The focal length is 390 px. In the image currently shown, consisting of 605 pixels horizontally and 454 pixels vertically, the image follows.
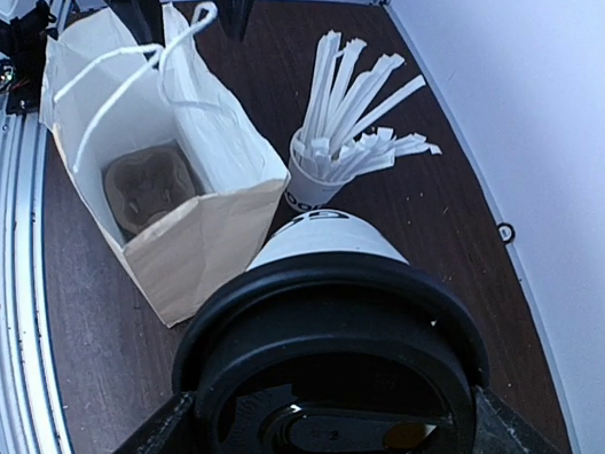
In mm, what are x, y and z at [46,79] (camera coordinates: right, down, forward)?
(-196, -107, 236)

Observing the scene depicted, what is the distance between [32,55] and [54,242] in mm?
306

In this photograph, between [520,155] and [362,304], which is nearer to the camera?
[362,304]

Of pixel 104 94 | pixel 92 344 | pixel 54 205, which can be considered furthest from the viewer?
pixel 54 205

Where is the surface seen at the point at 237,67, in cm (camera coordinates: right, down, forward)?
(-11.4, -27.2, 62.3)

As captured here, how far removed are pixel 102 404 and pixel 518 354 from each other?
0.60 meters

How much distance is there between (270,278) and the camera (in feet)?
0.28

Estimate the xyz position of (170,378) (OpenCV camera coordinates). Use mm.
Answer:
(-157, 179, 418)

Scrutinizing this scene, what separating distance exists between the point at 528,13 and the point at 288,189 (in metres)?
0.49

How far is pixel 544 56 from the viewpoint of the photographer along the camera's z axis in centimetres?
49.0

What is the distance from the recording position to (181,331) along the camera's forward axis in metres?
0.44

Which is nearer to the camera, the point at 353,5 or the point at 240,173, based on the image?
the point at 240,173

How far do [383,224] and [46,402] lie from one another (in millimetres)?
520

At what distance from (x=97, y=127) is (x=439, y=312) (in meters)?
0.42

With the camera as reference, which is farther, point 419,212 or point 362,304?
point 419,212

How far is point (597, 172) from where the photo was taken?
1.472 feet

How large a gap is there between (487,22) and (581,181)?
33.3cm

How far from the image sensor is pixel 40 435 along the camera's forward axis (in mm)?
347

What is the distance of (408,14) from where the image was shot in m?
0.78

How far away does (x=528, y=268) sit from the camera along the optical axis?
1.989 ft

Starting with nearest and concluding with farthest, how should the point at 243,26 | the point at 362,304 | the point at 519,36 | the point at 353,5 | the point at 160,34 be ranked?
1. the point at 362,304
2. the point at 160,34
3. the point at 243,26
4. the point at 519,36
5. the point at 353,5

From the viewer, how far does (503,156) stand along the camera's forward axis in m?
0.62

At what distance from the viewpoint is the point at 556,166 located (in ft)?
1.71
